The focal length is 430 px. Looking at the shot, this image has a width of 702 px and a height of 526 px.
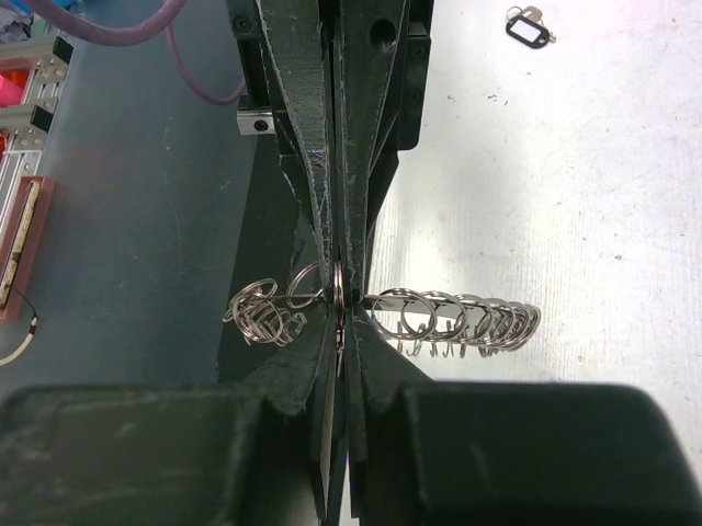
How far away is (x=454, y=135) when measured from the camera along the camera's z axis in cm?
44.6

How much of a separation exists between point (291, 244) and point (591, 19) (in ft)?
1.261

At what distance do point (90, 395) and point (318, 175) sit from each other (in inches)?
4.23

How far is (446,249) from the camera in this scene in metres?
0.419

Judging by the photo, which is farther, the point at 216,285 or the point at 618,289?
the point at 216,285

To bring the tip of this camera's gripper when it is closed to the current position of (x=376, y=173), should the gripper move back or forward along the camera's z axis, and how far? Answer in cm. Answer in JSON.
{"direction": "forward", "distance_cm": 2.2}

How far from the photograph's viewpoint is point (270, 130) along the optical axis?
0.192 metres

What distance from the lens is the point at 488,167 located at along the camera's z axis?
42.6cm

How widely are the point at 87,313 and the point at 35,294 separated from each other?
0.103 meters

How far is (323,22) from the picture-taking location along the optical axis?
12.9 centimetres

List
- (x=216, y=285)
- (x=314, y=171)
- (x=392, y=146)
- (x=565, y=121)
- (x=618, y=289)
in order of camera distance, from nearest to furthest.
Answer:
(x=314, y=171)
(x=392, y=146)
(x=618, y=289)
(x=565, y=121)
(x=216, y=285)

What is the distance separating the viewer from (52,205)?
610 millimetres

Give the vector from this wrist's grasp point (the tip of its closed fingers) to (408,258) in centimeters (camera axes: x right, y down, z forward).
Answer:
(6.2, -2.2, 28.0)

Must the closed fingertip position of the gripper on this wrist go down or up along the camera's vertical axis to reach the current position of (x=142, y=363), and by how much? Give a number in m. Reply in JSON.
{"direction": "down", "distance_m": 0.099}

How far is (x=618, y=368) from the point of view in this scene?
35.0 centimetres

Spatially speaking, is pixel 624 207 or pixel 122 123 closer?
pixel 624 207

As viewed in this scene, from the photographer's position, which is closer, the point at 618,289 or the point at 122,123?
the point at 618,289

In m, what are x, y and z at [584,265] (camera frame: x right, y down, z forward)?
(0.207, 0.004, 0.377)

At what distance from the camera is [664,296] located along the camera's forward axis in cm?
35.2

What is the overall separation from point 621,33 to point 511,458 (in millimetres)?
521

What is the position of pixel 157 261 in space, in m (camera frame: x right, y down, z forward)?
(-0.234, 0.000, 0.526)

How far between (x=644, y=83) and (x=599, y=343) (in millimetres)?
248

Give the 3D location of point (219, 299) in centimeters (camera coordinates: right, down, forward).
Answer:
(-14.5, 4.3, 48.5)

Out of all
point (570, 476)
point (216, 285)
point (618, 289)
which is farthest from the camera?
point (216, 285)

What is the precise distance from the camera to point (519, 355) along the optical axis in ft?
1.231

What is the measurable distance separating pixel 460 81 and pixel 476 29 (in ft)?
0.218

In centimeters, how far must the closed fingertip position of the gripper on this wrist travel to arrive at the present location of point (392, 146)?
7.6
